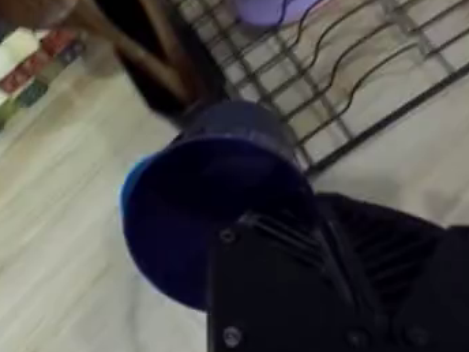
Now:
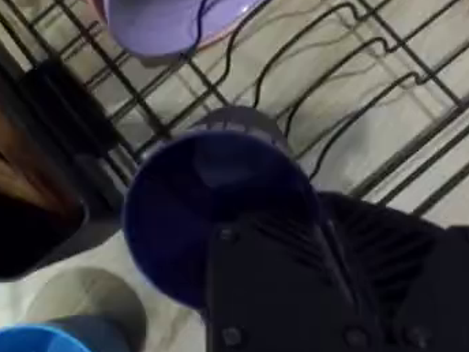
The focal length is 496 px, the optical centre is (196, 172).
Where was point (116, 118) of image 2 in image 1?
[223, 65]
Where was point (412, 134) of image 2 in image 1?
[417, 92]
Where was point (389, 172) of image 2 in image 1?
[399, 116]
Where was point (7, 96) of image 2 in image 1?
[177, 27]
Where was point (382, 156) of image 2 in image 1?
[397, 103]
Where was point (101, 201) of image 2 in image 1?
[220, 88]
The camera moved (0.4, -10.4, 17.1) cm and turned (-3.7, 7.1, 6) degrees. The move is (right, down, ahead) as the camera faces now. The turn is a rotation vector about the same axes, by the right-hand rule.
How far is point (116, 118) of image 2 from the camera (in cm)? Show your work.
Same point in image 1: (223, 65)
Lens distortion: small
Corrected for the turn = (223, 65) rotated by (3.7, -7.1, -6) degrees = (148, 32)
Shift in y = 32 − 118 = -86 px
Pixels from centre = 32 − 172 = -140 px
Depth = (focal length × move down − pixels from centre × move ahead) ÷ shift = (496 × (-10.4) − (-140) × 17.1) ÷ (-86) = (-5158.4 − (-2394)) ÷ (-86) = -2764.4 ÷ (-86) = 32.1 cm
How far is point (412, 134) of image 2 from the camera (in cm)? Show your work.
Same point in image 1: (417, 92)
Lens distortion: small
Corrected for the turn = (417, 92) rotated by (3.7, -7.1, -6) degrees = (339, 44)
Shift in y = 44 − 134 = -90 px
Pixels from centre = 44 − 172 = -128 px
Depth = (focal length × move down − pixels from centre × move ahead) ÷ shift = (496 × (-10.4) − (-128) × 17.1) ÷ (-90) = (-5158.4 − (-2188.8)) ÷ (-90) = -2969.6 ÷ (-90) = 33.0 cm
